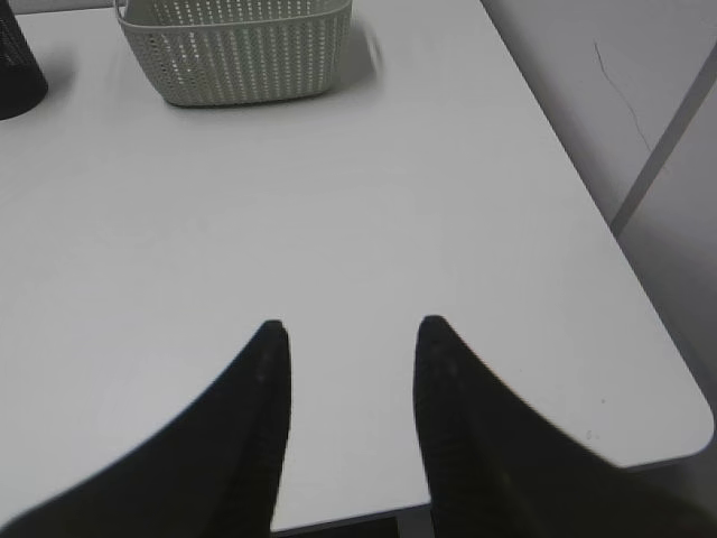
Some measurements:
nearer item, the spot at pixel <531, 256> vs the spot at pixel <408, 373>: The spot at pixel <408, 373>.
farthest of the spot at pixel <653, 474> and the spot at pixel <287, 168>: The spot at pixel <287, 168>.
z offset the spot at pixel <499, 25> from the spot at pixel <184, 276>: 26 cm.
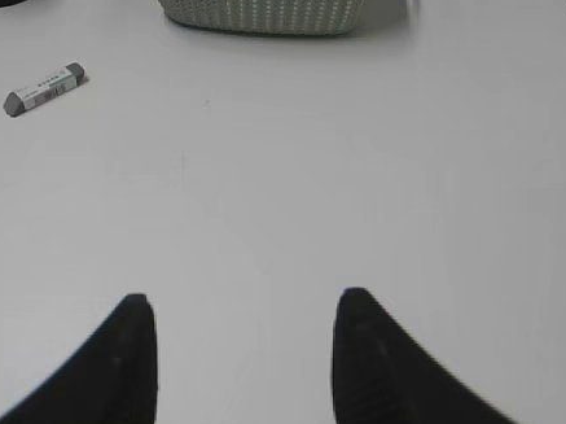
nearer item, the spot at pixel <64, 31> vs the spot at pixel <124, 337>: The spot at pixel <124, 337>.
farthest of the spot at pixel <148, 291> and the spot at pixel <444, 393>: The spot at pixel <148, 291>.
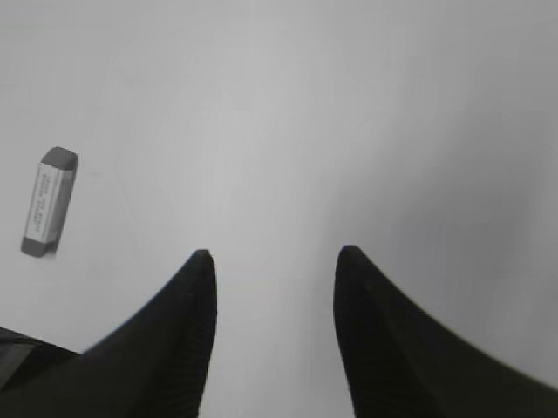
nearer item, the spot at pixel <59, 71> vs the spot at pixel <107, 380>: The spot at pixel <107, 380>.
